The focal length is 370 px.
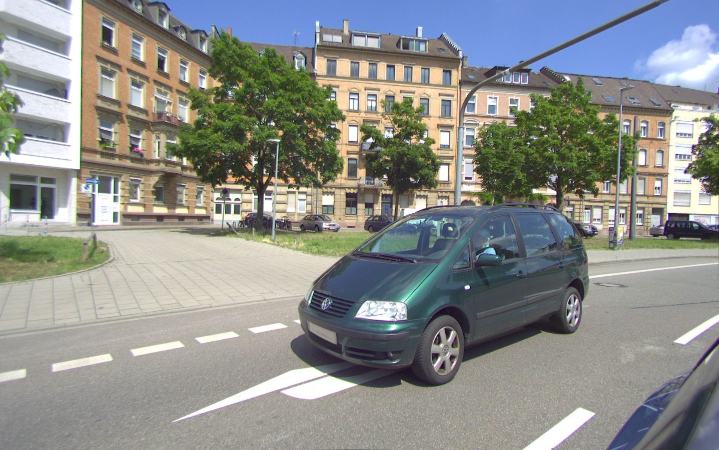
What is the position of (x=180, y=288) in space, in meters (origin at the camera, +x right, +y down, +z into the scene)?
(-3.49, 1.30, 7.44)

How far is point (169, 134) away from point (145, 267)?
25786mm

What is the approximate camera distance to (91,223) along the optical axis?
1056 inches

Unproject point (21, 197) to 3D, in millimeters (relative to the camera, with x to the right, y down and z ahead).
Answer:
(-24903, -1642, 27808)

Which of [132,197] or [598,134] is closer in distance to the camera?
[598,134]

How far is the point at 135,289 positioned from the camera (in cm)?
716

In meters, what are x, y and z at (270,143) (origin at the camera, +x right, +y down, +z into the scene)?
(-4.50, -3.94, 19.80)

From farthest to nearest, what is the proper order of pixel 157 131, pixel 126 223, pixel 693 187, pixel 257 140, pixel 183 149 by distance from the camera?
pixel 693 187
pixel 157 131
pixel 126 223
pixel 183 149
pixel 257 140

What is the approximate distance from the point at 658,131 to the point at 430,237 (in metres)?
53.6

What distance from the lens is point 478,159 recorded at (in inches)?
725

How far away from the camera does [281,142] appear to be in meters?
20.4

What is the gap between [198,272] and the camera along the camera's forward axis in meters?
8.97

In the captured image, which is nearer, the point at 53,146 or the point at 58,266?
the point at 58,266

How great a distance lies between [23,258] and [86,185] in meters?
18.5

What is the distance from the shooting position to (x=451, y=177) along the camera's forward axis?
4133 centimetres

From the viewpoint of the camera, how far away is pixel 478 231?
413 centimetres

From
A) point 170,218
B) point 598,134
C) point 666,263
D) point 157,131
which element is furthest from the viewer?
point 170,218

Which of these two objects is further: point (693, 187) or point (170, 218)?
point (693, 187)

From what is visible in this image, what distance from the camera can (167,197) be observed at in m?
32.9

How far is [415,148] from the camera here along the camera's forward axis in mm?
22492

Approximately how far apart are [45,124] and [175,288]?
83.6 feet

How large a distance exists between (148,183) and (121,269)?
24852mm

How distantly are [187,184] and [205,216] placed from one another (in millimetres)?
3783
